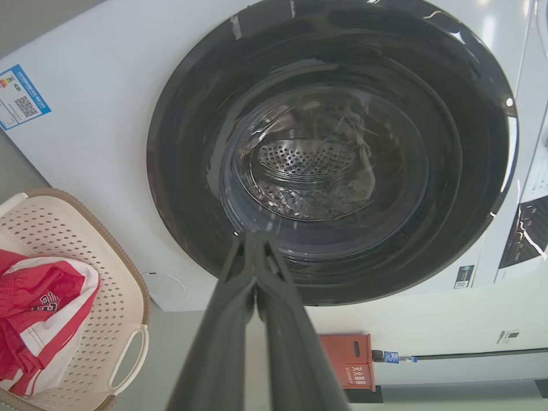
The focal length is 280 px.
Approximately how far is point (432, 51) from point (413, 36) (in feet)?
0.082

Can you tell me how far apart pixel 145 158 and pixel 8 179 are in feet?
0.863

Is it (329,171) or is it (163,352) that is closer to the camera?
(329,171)

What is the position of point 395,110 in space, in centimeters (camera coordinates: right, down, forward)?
(14.8, -11.6, 34.9)

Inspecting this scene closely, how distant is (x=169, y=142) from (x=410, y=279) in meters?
0.436

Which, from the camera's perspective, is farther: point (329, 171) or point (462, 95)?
point (329, 171)

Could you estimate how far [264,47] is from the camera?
290mm

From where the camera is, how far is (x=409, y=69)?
299mm

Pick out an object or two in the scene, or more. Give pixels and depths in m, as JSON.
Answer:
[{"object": "orange box", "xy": [351, 361], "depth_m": 1.327}, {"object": "basket", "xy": [62, 229], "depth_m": 0.425}]

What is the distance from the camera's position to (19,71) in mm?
354

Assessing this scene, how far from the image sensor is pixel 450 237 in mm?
427

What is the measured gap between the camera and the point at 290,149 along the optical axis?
437mm

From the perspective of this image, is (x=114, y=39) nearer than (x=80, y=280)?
Yes

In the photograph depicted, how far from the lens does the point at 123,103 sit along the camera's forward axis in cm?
36.9

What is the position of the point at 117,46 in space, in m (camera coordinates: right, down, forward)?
(-0.191, -0.194, 0.324)

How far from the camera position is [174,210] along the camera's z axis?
0.447m

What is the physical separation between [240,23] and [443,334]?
157.2cm

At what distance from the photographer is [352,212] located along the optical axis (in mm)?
496
